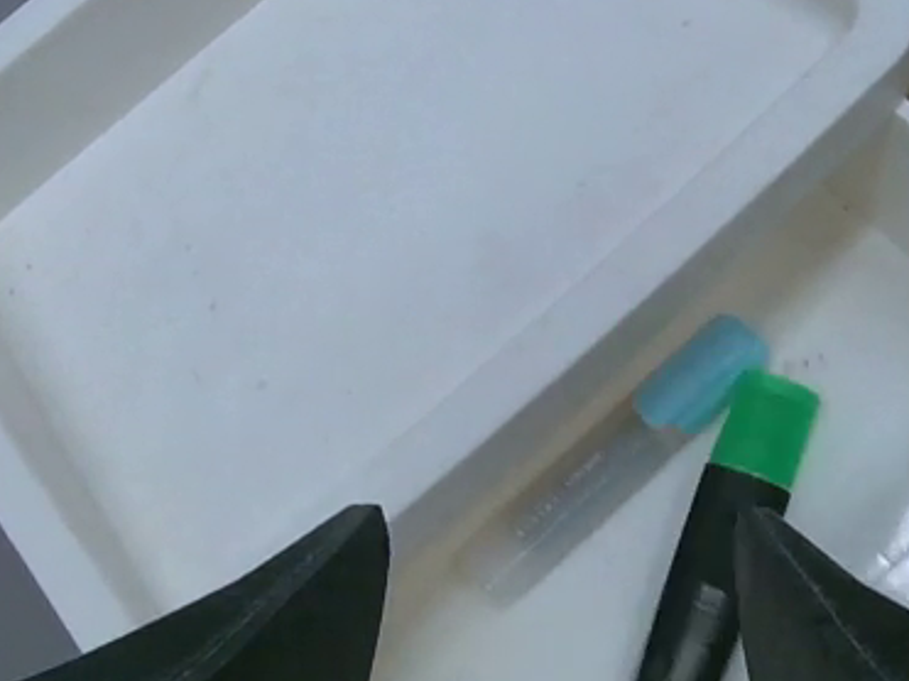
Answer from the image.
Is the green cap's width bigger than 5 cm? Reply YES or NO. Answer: NO
